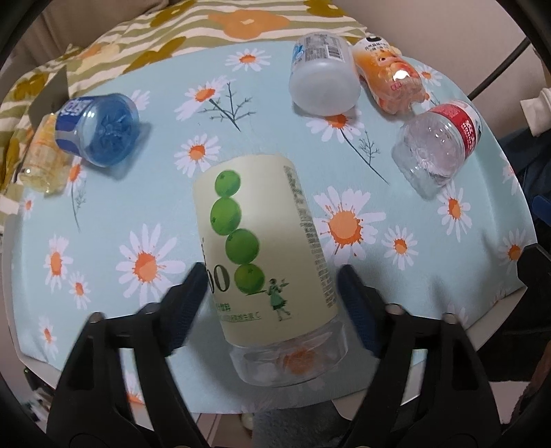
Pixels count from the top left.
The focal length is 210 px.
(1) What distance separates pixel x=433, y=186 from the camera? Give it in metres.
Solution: 0.167 m
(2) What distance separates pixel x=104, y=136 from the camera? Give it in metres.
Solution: 0.127 m
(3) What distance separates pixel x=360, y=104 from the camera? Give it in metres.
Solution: 0.193 m
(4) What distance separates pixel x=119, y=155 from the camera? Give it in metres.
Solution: 0.152 m
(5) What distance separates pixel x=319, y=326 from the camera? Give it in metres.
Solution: 0.079 m
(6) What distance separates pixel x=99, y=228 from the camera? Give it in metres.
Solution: 0.143 m
